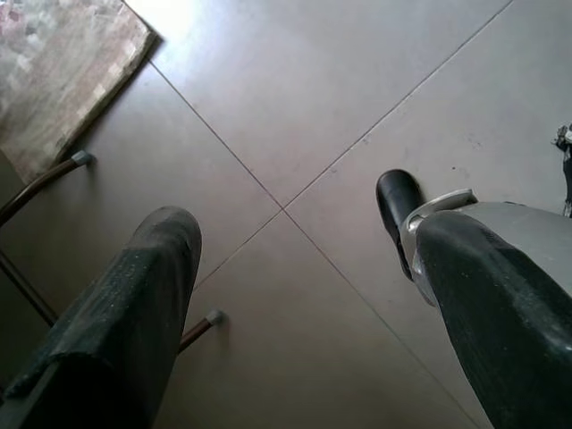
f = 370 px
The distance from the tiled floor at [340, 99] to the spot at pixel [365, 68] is 6.3 cm.
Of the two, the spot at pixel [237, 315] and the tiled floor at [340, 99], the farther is the spot at pixel [237, 315].
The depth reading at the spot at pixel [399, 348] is 66.6 cm.
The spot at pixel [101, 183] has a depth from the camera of 74.2 cm.
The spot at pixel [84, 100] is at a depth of 69.7 cm.
